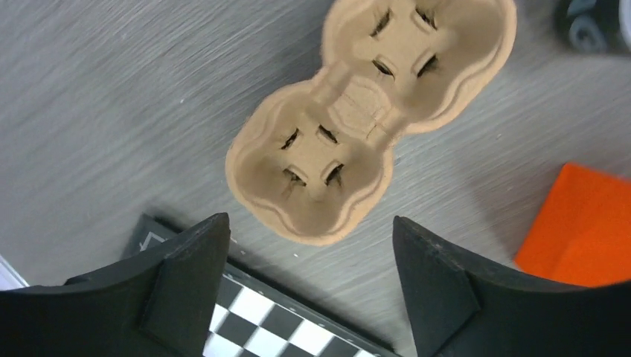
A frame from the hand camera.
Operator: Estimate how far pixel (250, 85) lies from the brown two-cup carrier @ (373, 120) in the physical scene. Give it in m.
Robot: 0.131 metres.
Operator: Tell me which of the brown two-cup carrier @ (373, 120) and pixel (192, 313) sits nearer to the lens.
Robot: Pixel (192, 313).
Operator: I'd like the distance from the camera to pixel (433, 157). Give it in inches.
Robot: 11.8 inches.
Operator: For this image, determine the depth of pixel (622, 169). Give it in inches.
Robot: 11.5 inches.
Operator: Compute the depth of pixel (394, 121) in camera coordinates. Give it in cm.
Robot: 21.9 centimetres.
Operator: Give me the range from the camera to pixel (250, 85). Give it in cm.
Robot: 28.8 centimetres.
